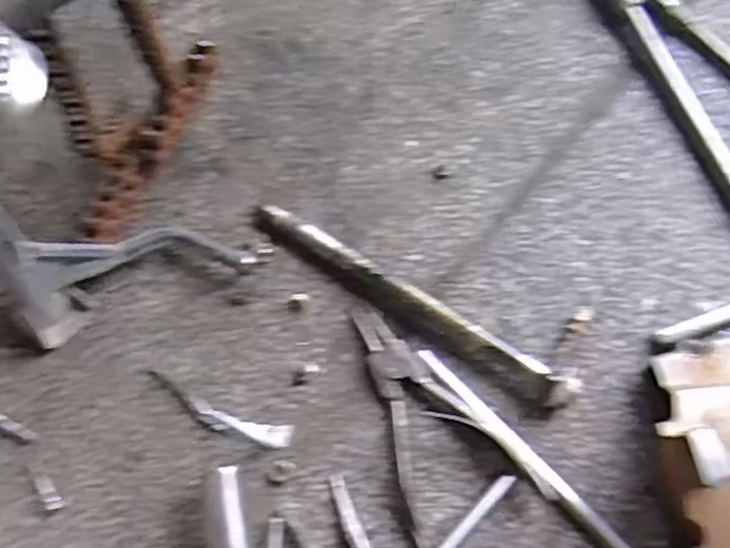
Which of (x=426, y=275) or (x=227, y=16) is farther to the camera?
(x=227, y=16)

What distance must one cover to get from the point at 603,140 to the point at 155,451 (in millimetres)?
372

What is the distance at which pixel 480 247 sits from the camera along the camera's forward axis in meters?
0.50

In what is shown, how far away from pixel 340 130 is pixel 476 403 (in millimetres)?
220

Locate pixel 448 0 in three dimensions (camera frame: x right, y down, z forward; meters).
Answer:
(0.065, -0.214, 0.569)

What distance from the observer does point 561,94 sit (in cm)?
53.6

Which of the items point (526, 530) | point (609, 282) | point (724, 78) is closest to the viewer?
point (526, 530)

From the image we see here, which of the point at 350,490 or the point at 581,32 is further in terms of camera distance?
the point at 581,32

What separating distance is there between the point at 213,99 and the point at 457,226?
0.20 m

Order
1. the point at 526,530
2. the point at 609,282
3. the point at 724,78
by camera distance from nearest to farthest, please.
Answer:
the point at 526,530
the point at 609,282
the point at 724,78

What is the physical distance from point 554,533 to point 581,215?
0.692ft

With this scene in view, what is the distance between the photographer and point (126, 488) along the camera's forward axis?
1.505ft

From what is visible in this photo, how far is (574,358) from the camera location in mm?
470

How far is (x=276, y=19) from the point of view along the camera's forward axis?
0.57 metres

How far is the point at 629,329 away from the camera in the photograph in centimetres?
47.8

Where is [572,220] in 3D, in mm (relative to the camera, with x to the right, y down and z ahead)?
(144, -37, 505)

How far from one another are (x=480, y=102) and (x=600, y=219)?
123mm

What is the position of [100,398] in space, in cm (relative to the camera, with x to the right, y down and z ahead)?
(-17.0, 8.0, 47.6)

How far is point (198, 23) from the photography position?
56.4 cm

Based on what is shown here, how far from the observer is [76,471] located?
18.08 inches

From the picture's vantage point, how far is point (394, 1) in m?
0.57

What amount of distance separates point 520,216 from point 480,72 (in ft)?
0.40

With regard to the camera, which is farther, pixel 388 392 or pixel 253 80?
pixel 253 80
